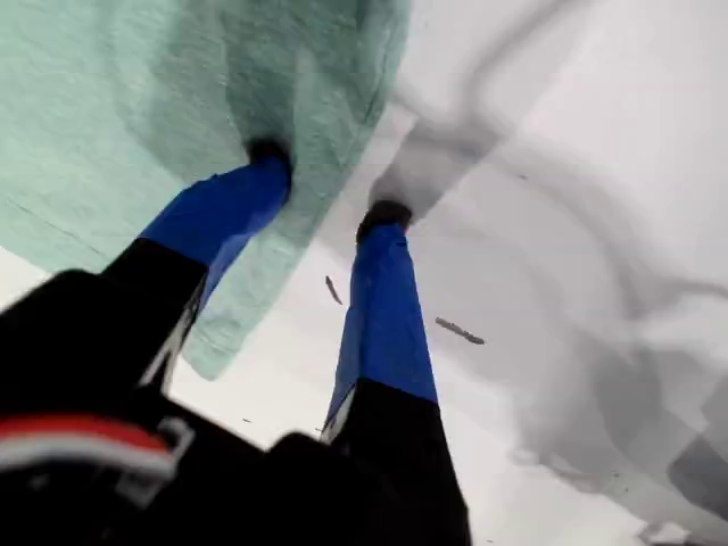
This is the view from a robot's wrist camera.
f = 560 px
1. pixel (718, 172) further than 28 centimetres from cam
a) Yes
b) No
b
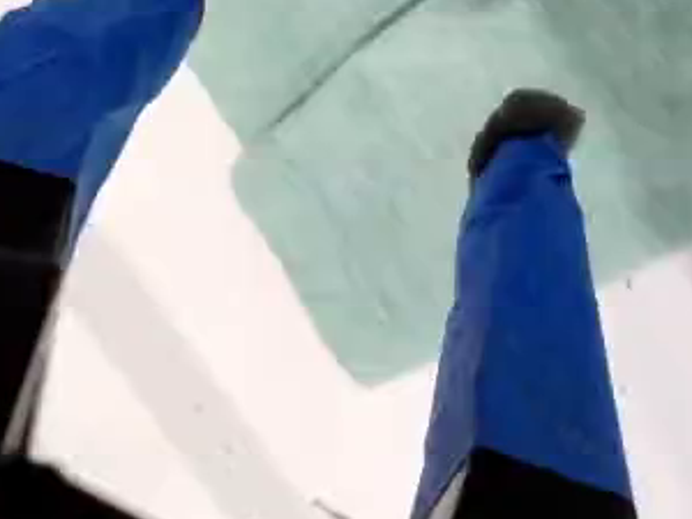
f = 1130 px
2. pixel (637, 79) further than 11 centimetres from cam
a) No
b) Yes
b
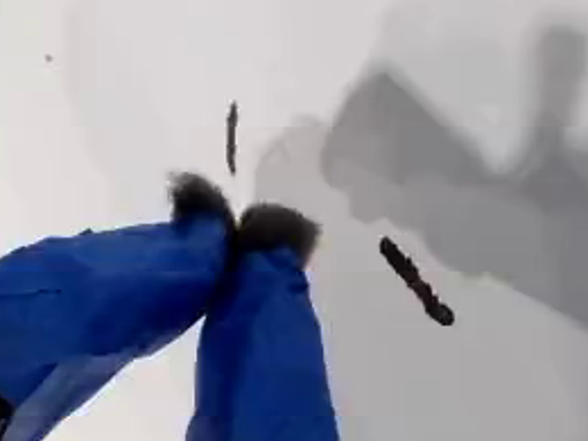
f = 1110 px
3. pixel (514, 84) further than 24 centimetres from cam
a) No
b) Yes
a
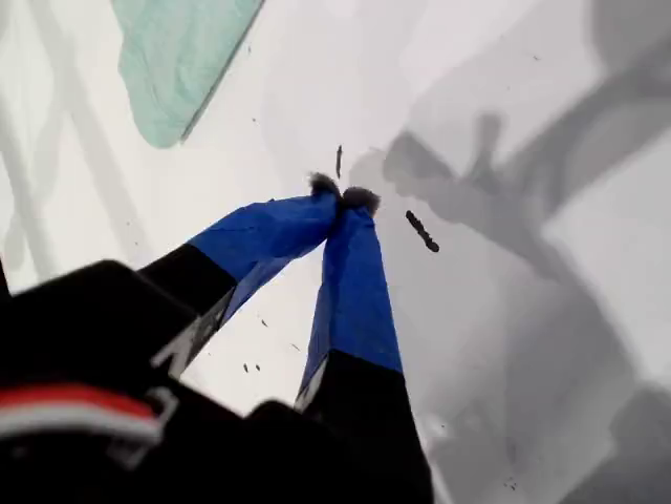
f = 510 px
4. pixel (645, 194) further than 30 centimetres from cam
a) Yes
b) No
b
